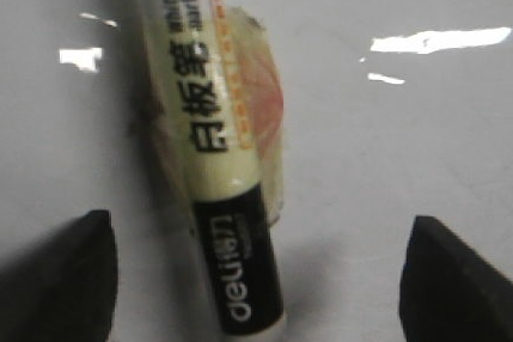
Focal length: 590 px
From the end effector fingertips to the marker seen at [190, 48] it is 0.04 metres.
